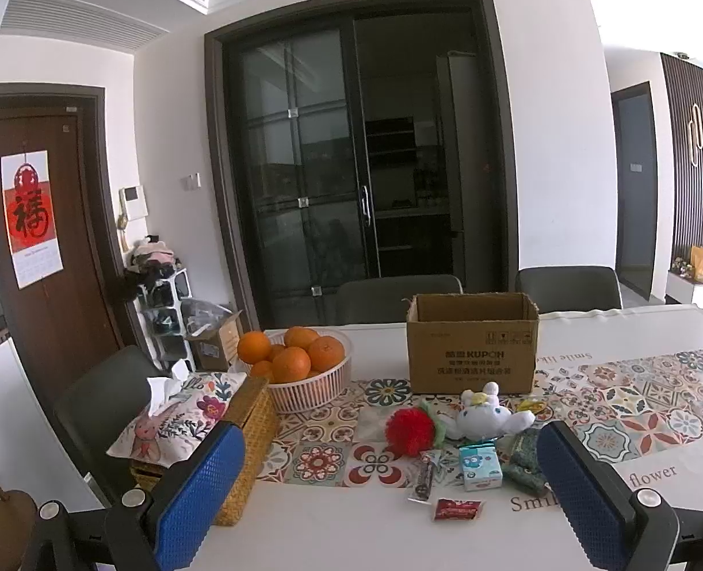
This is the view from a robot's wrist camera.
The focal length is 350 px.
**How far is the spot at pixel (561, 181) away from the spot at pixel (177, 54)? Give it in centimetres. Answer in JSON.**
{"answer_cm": 231.0}

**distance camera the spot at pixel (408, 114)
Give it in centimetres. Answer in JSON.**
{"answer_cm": 247.4}

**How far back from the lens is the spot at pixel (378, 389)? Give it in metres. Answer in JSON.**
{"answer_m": 0.683}

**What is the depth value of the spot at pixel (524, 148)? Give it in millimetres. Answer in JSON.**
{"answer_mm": 1496}

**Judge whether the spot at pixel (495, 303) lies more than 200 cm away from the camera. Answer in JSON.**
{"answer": false}

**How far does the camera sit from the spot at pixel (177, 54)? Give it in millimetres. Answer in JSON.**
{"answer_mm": 1638}

